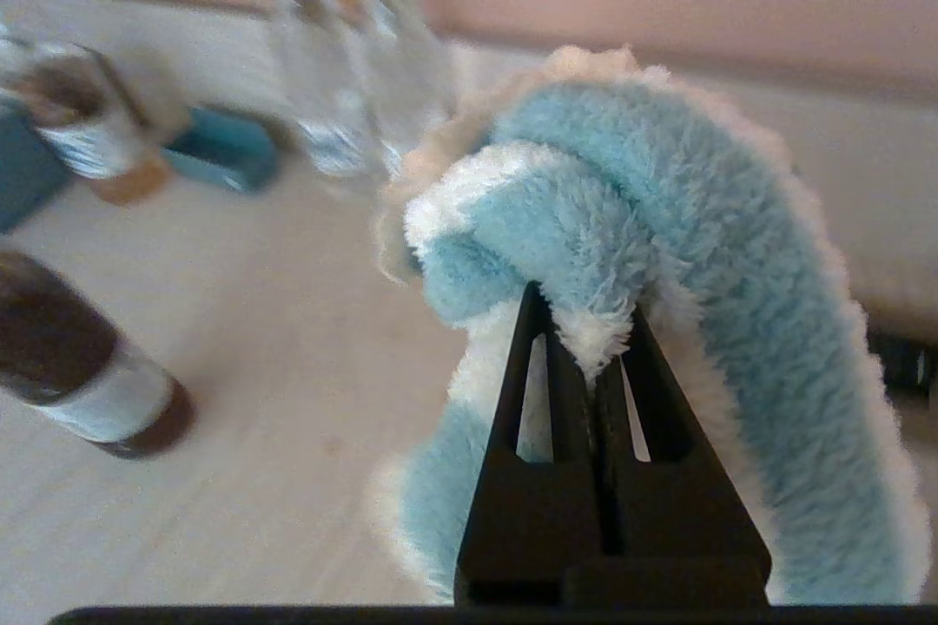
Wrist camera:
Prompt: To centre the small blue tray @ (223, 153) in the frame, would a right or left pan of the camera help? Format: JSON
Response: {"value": "left"}

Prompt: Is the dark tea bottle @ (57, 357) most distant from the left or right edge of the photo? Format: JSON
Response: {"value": "right"}

